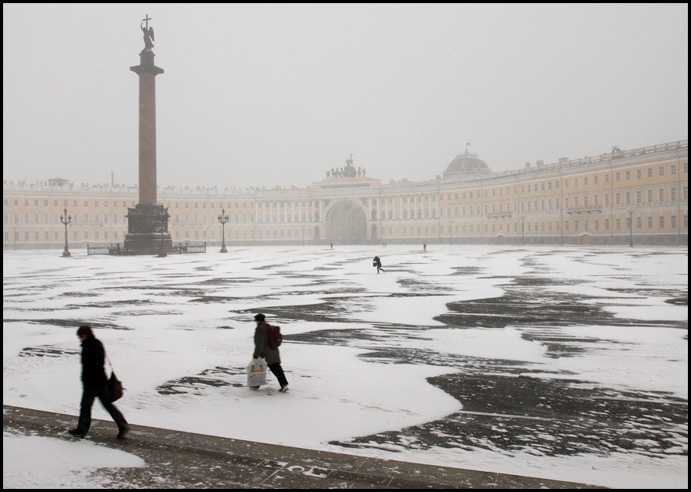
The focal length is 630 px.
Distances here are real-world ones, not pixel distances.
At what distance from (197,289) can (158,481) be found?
18.4 m

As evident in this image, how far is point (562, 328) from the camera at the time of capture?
13930mm

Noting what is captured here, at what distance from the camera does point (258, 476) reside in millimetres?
5801

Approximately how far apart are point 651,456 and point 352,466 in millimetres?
3055

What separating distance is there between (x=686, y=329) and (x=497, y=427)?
327 inches

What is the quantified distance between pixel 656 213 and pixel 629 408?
75.4 meters

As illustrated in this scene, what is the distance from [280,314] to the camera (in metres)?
16.5

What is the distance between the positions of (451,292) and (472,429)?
1479 centimetres

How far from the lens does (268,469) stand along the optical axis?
5949mm

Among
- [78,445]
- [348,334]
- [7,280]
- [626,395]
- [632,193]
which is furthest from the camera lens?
[632,193]

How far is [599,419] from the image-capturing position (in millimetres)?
7559

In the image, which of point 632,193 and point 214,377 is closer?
point 214,377

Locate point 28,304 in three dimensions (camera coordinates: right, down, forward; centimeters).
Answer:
(-969, 179, 1923)

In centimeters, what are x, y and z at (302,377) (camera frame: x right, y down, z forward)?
(-67, 207, 985)

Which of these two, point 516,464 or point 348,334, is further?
point 348,334

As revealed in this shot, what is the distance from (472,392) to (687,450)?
2.88 metres

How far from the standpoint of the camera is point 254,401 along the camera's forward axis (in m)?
8.59

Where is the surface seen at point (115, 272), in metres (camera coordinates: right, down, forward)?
(-12.39, 1.44, 33.94)

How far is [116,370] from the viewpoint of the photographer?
10.3 metres

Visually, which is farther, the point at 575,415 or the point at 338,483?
the point at 575,415

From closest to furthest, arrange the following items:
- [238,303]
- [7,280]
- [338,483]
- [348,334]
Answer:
[338,483], [348,334], [238,303], [7,280]

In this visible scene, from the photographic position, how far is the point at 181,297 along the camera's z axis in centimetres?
2080

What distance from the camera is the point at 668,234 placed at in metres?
73.2
